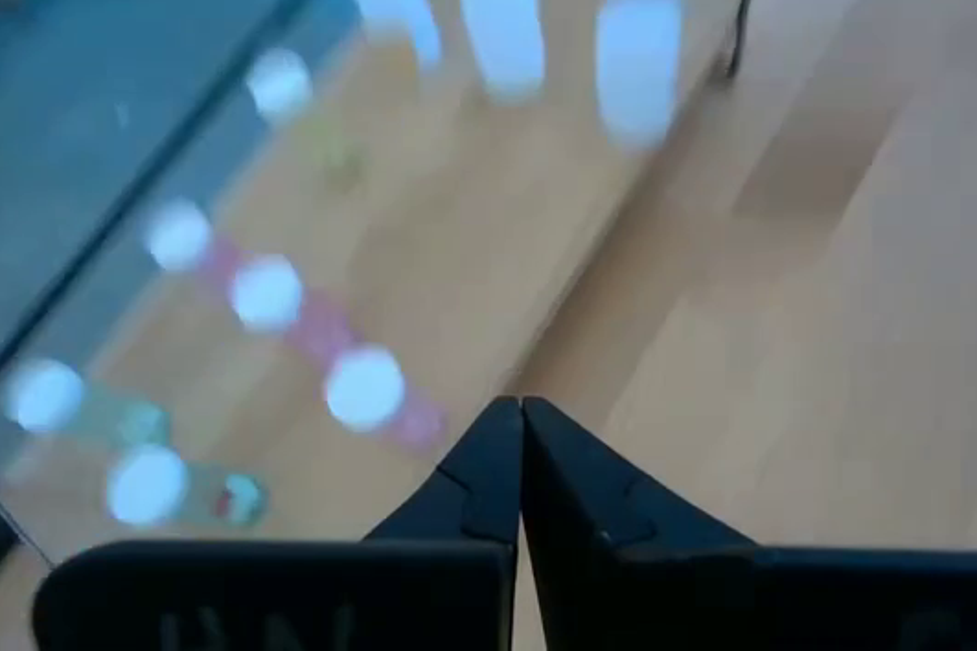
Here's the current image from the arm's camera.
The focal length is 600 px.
> Find the true width of the white cap at pixel (148, 477). A rough figure will do. Reply in plain English.
I'd estimate 3cm.
